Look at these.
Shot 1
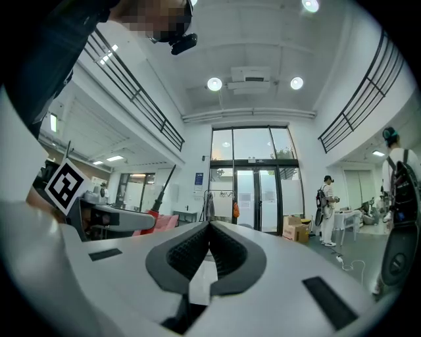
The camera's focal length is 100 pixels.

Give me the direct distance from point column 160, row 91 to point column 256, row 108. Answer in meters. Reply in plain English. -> It's about 3.58 m.
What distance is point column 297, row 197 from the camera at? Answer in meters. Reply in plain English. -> It's roughly 2.80 m from the lens.
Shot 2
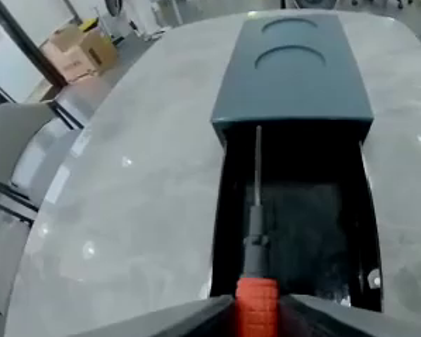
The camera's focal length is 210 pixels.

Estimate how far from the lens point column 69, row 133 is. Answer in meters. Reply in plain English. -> Roughly 1.12 m from the viewpoint.
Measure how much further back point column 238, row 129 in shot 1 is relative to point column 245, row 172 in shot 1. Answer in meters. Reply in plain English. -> Approximately 0.61 m.
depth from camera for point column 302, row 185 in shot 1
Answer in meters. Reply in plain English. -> Roughly 2.79 m from the viewpoint.
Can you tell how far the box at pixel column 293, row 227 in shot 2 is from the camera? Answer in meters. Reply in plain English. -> The depth is 0.18 m.
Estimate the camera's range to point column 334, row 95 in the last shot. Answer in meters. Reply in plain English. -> It's 0.17 m away.
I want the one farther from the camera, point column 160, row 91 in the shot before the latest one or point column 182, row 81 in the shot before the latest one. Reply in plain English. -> Farther: point column 182, row 81 in the shot before the latest one
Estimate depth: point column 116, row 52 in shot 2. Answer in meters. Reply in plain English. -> About 2.86 m from the camera.
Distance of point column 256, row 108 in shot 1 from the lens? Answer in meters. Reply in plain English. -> That's 3.38 m.
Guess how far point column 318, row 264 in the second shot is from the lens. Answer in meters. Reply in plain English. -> 0.15 m from the camera.
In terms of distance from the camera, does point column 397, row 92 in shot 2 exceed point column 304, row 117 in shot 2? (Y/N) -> Y
